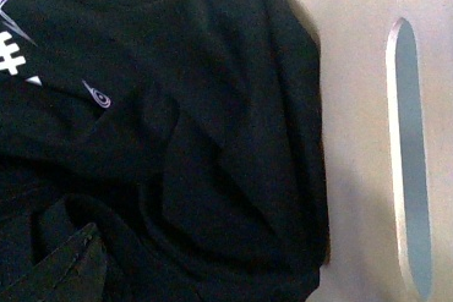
Figure out whether the dark cloth at (34, 111) lies left or right of the hand.
Left
How far in front of the tool tip does the dark cloth at (34, 111) sit along the tool axis, ignoring sideways offset?
~0.158 m
